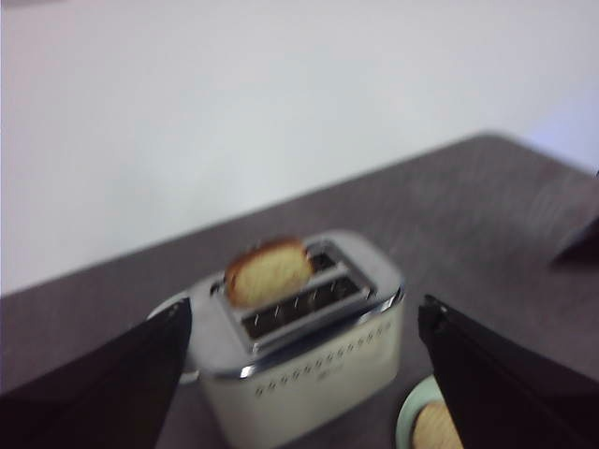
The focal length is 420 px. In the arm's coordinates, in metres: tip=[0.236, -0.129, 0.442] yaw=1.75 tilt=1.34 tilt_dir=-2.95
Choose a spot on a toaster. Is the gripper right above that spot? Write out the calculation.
Toaster: pixel (319, 383)
Where the gripper would land: below the picture
Gap right in the picture ≈ -0.005 m
Gap up in the picture ≈ 0.200 m
Picture right, in the arm's axes = (cos(yaw), sin(yaw)) = (cos(1.75), sin(1.75)) = (-0.178, 0.984)
Picture up, in the arm's axes = (-sin(yaw), cos(yaw)) = (-0.984, -0.178)
Move = gap right × picture right + gap up × picture up = -0.005 × (-0.178, 0.984) + 0.200 × (-0.984, -0.178) = (-0.196, -0.041) m
New position = tip + move = (0.236, -0.129) + (-0.196, -0.041) = (0.040, -0.170) m
Distance to move = √((-0.196)² + (-0.041)²) = 0.200 m
Lined up (within 0.02 m)? 0.200 ≥ 0.02, so no
